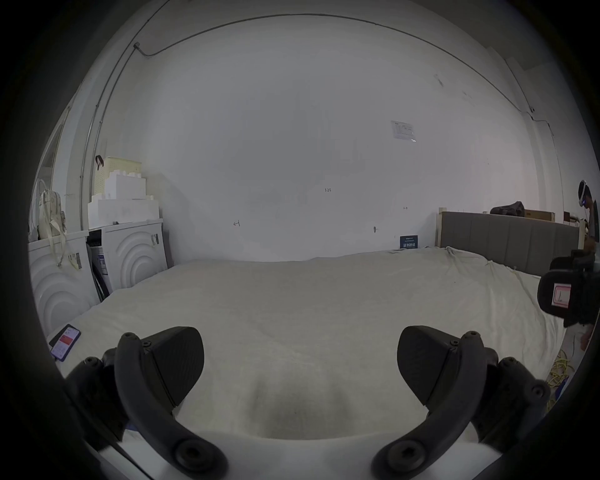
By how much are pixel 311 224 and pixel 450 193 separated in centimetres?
127.8

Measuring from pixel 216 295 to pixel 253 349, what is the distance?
34.7 centimetres

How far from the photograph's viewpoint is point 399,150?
1.107 m

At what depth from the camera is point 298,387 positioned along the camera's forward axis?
25.4cm

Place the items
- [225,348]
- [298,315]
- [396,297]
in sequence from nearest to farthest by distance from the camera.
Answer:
[225,348] < [298,315] < [396,297]

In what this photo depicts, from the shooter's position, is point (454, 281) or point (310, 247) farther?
point (310, 247)

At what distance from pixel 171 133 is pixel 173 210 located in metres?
0.672

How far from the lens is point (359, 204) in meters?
1.171

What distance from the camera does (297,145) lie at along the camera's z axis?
1104 millimetres

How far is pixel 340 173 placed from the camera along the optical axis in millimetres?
1138

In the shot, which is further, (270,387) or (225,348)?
(225,348)

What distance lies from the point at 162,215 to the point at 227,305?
1157mm

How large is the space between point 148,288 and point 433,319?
1122mm

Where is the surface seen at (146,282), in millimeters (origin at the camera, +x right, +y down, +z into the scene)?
(-799, 216, 671)

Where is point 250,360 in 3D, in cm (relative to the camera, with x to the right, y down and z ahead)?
(-10.9, 26.3, 32.1)

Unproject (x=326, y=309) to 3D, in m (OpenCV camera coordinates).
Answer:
(0.083, 0.218, 0.531)

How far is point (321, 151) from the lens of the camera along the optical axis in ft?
3.649

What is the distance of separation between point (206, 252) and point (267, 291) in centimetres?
79.2

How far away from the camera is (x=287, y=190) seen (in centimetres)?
115.2

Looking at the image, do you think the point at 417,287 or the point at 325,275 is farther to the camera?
the point at 325,275

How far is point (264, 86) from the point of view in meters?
1.008

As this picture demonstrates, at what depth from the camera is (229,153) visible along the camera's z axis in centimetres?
110.2

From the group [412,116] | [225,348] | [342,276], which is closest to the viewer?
[225,348]
